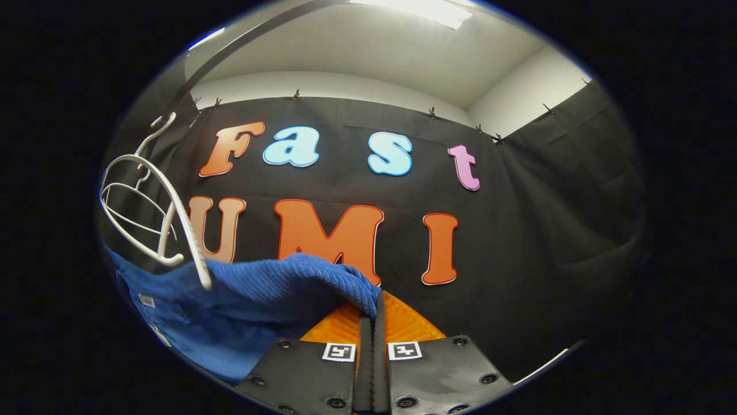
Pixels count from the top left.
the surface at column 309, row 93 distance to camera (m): 1.393
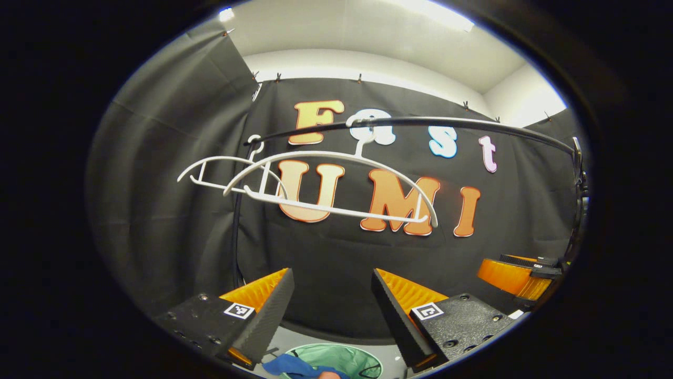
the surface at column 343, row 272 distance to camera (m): 0.719
